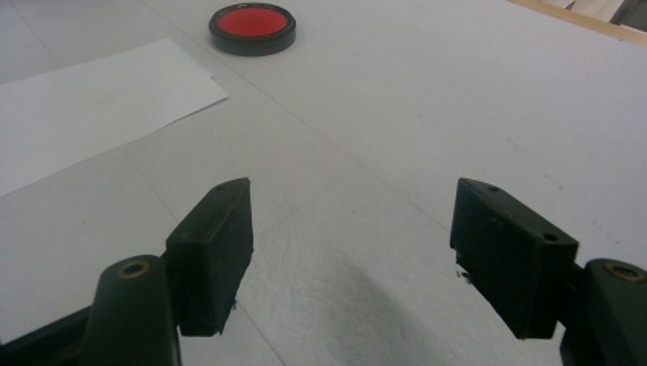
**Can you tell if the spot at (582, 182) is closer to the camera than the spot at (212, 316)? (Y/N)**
N

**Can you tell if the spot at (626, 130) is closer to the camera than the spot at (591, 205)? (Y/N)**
N

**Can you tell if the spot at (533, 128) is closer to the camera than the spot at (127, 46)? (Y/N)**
Y

